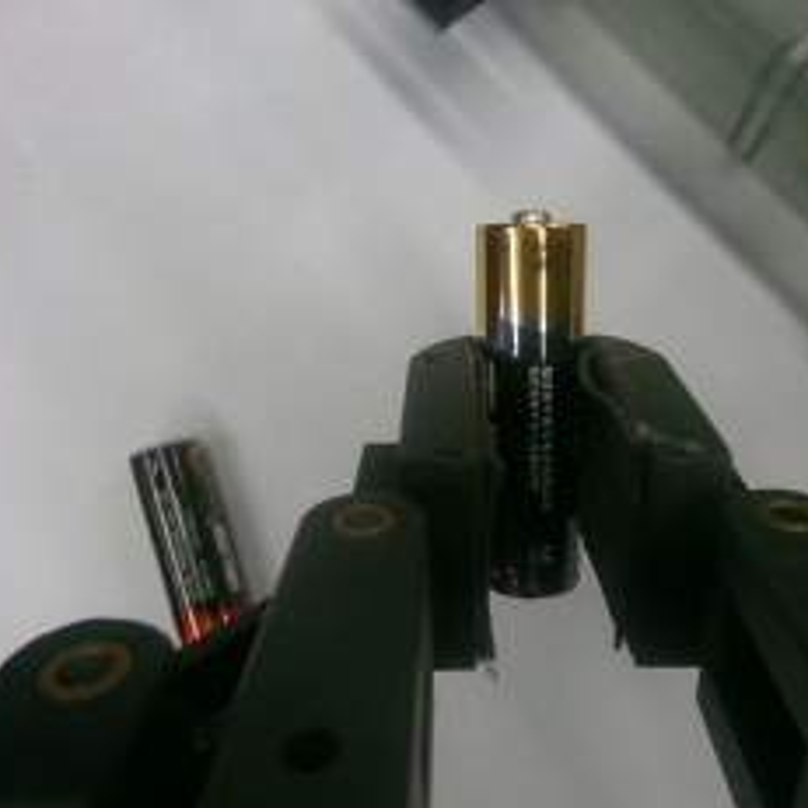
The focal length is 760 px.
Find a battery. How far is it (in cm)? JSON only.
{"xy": [173, 477], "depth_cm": 14.8}
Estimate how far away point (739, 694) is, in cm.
7.0
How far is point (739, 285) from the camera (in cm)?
14.4
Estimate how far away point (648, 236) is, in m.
0.146
